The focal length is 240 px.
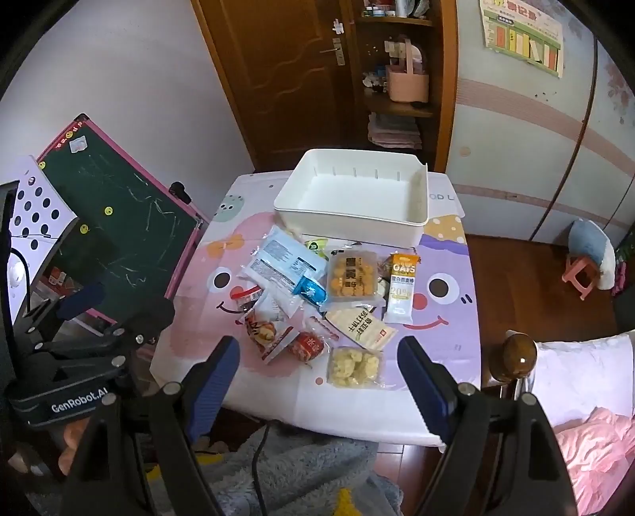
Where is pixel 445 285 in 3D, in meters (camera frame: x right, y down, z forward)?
(0.245, 0.024, 0.421)

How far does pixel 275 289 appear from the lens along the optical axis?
1.444ft

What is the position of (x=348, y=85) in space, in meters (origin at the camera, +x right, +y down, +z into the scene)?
(0.189, -1.165, 1.161)

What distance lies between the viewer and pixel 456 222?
1.624 ft

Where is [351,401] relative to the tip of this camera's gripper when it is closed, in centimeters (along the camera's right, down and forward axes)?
(5.2, 16.7, 21.9)

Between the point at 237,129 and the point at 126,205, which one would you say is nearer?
the point at 126,205

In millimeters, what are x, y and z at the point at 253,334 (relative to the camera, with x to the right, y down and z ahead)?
(-107, 100, 383)

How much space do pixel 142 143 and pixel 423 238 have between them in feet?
3.862

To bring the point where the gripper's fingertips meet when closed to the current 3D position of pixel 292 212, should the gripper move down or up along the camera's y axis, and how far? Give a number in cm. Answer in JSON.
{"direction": "up", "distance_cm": 16.1}

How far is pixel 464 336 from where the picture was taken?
14.30 inches

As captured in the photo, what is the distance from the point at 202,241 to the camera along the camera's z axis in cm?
60.9

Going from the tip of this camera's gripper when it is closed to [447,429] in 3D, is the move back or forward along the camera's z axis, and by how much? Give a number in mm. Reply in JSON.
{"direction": "back", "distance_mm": 66}

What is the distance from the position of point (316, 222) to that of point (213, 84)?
4.755ft

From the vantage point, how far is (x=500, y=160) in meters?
0.783

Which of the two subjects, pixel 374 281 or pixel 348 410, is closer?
pixel 348 410

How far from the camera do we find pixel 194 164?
115.3cm

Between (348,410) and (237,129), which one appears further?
(237,129)

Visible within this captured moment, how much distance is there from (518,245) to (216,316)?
1657 mm

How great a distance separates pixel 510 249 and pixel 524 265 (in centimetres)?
13.5

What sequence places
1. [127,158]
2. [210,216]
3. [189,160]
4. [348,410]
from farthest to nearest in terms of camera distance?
[210,216] → [189,160] → [127,158] → [348,410]

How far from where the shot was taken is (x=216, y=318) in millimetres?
472

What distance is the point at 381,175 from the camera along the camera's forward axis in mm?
597

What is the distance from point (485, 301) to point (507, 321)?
6.63 inches

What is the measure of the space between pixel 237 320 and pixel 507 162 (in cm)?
123.8

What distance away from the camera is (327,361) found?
39.2 centimetres

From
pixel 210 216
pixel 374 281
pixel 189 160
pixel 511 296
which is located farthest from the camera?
pixel 210 216

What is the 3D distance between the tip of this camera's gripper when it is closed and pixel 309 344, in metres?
0.265
